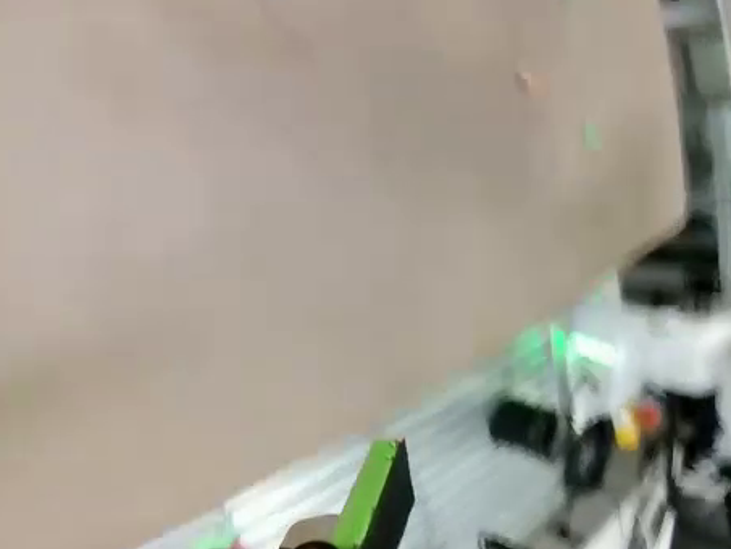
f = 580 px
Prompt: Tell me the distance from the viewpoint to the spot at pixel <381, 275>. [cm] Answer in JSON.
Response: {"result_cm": 56}

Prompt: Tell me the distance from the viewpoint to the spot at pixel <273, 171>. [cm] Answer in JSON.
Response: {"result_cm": 46}

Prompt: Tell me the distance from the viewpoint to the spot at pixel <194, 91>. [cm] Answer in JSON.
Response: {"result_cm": 40}

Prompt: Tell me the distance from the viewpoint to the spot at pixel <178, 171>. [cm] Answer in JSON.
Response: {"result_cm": 39}

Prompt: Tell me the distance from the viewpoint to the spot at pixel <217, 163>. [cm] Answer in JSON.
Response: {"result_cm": 42}

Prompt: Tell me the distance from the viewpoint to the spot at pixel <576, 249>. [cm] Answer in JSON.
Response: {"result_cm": 78}

